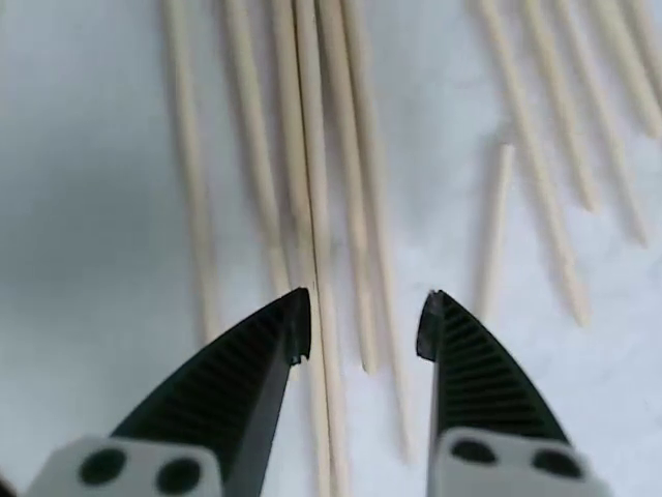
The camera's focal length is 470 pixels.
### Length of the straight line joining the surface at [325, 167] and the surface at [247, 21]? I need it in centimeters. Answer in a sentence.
distance from the surface at [325, 167] to the surface at [247, 21] is roughly 4.5 cm

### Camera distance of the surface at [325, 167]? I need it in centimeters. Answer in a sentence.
The depth of the surface at [325, 167] is 14.0 cm.

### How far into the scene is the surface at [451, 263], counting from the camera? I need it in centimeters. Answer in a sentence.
Looking through the camera, the surface at [451, 263] is about 15.2 cm away.

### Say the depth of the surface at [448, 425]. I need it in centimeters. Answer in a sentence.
From the lens, the surface at [448, 425] is about 8.4 cm away.

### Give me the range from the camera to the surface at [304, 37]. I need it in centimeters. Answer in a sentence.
Along the camera's viewing axis, the surface at [304, 37] is 13.1 cm out.

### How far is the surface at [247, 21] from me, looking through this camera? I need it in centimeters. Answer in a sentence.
The surface at [247, 21] appears at a camera distance of 12.9 cm.

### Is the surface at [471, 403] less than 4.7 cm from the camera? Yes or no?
No.

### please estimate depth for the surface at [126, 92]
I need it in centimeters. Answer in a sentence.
The surface at [126, 92] appears at a camera distance of 13.3 cm.

